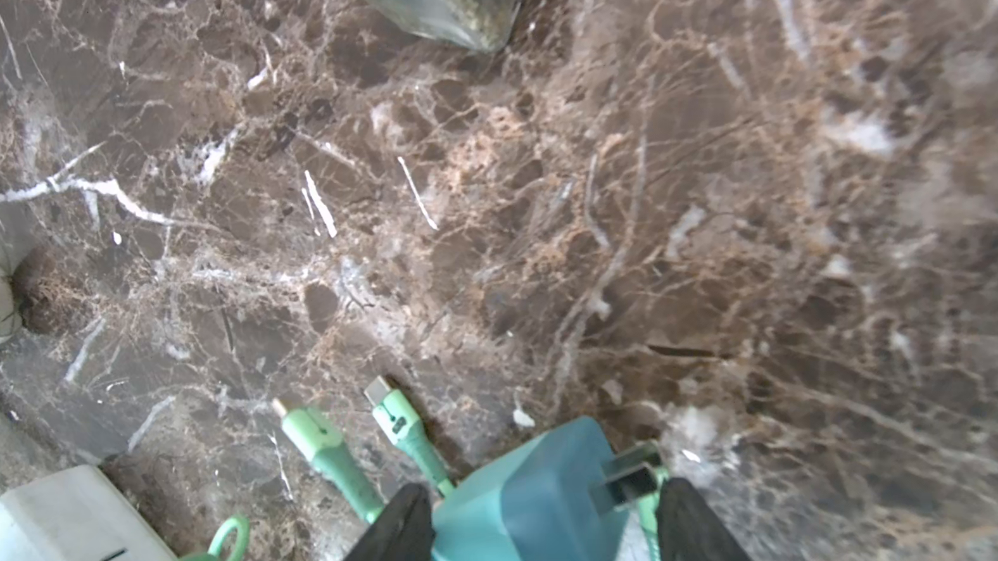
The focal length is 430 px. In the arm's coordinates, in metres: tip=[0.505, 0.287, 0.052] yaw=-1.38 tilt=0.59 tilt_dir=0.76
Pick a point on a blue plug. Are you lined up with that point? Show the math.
Blue plug: at (532, 535)
Going straight down, the gripper lands at: (541, 504)
Error right in the picture ≈ 0.001 m
Error up in the picture ≈ -0.002 m
Picture right, in the arm's axes = (cos(yaw), sin(yaw)) = (cos(-1.38), sin(-1.38)) = (0.190, -0.982)
Picture up, in the arm's axes = (-sin(yaw), cos(yaw)) = (0.982, 0.190)
Move = error right × picture right + error up × picture up = 0.001 × (0.190, -0.982) + (-0.002) × (0.982, 0.190) = (-0.002, -0.001) m
New position = tip + move = (0.505, 0.287) + (-0.002, -0.001) = (0.503, 0.286) m
Distance to move = √((-0.002)² + (-0.001)²) = 0.002 m
Lined up (within 0.02 m)? 0.002 < 0.02, so yes
